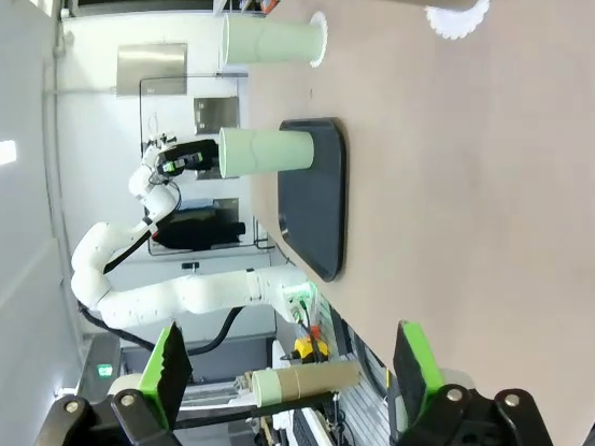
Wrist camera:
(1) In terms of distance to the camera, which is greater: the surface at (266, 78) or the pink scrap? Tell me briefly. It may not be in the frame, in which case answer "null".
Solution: null
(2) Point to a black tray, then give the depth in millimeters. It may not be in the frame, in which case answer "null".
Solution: (316, 193), 675 millimetres
